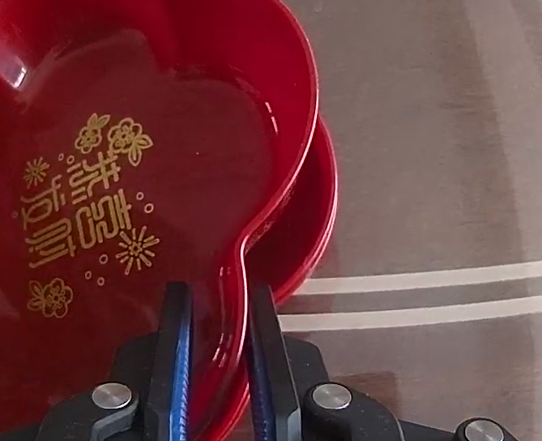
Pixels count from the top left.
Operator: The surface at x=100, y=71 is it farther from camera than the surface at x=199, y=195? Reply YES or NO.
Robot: YES.
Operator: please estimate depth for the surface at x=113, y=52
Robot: Roughly 7.1 inches.
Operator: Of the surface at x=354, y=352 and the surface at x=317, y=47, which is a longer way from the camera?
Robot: The surface at x=317, y=47.
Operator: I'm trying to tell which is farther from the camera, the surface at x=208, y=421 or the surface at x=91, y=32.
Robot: The surface at x=91, y=32.
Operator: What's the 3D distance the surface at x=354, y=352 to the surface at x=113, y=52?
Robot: Roughly 5.7 inches.
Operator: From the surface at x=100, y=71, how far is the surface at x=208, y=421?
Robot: Roughly 5.3 inches.
